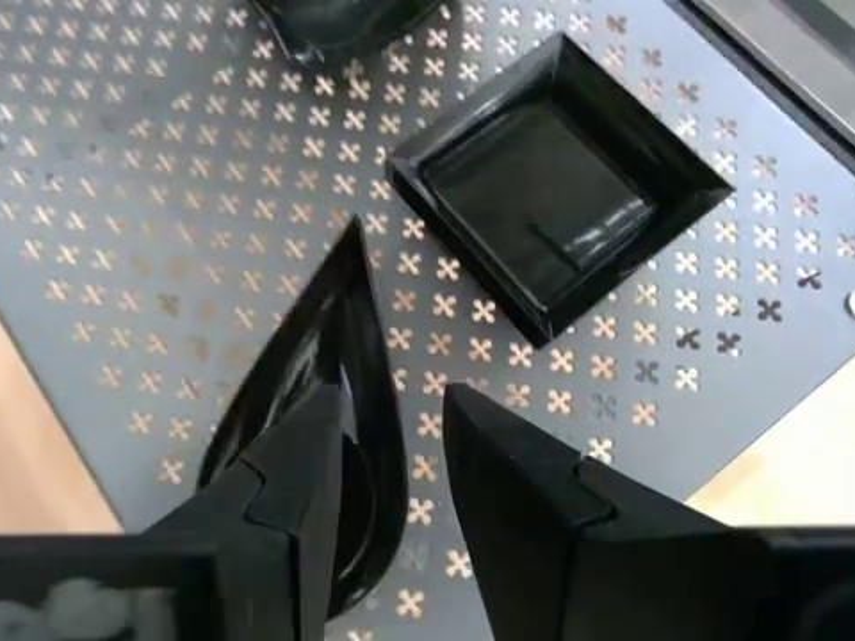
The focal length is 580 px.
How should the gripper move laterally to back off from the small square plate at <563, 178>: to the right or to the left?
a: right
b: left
b
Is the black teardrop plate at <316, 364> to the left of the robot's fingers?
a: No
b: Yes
b
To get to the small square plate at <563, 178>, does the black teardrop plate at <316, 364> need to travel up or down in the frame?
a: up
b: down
a
